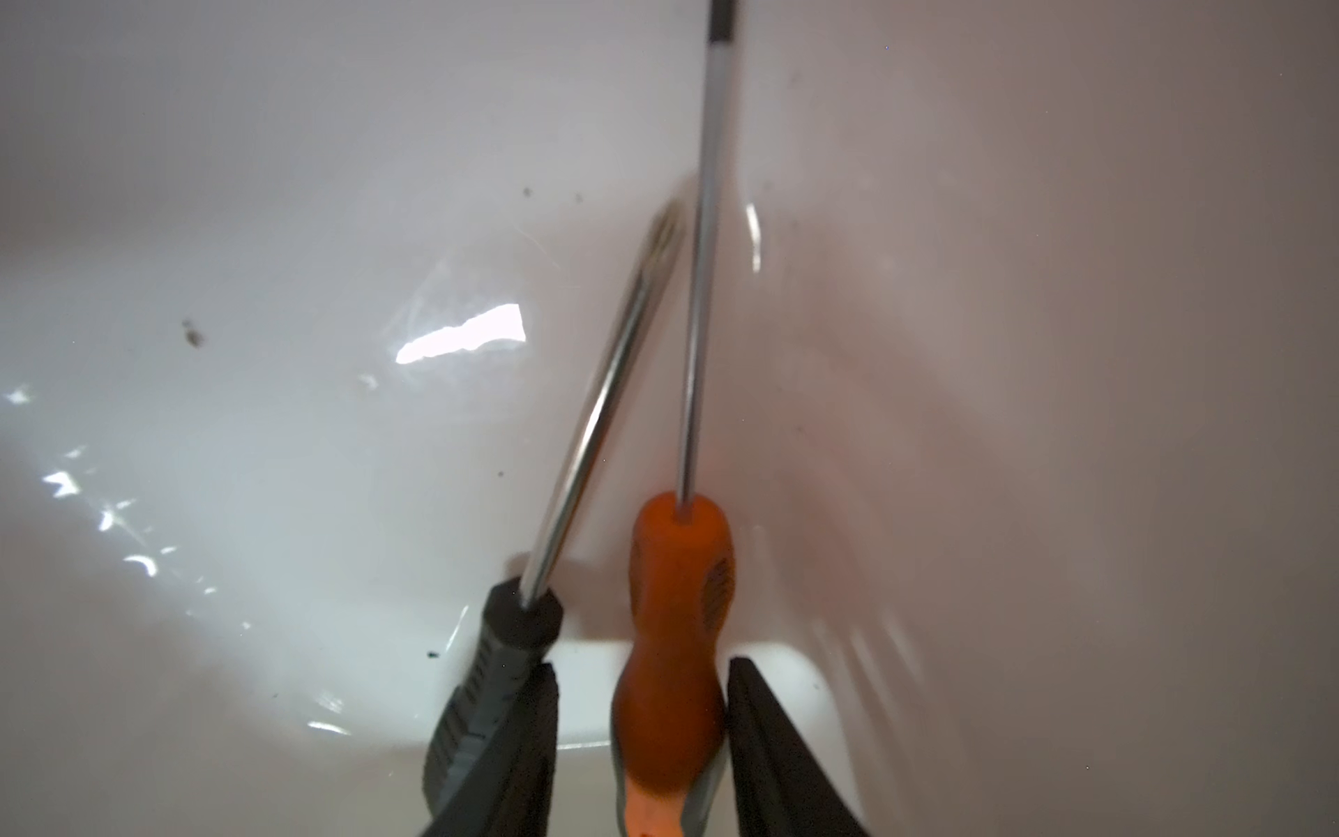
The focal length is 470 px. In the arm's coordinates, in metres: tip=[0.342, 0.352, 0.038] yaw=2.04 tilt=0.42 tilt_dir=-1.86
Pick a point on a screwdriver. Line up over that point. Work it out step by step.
Screwdriver: at (667, 719)
Spot straight below the gripper: (656, 685)
Error right in the picture ≈ 0.004 m
Error up in the picture ≈ 0.002 m
Picture right, in the arm's axes = (cos(yaw), sin(yaw)) = (cos(2.04), sin(2.04)) = (-0.452, 0.892)
Picture up, in the arm's axes = (-sin(yaw), cos(yaw)) = (-0.892, -0.452)
Move = error right * picture right + error up * picture up = 0.004 * (-0.452, 0.892) + 0.002 * (-0.892, -0.452) = (-0.004, 0.003) m
Target = tip + move = (0.342, 0.352) + (-0.004, 0.003) = (0.338, 0.355) m
Distance to move = sqrt((-0.004)^2 + 0.003^2) = 0.005 m
Lined up to begin with (within 0.02 m)? 0.005 < 0.02, so yes
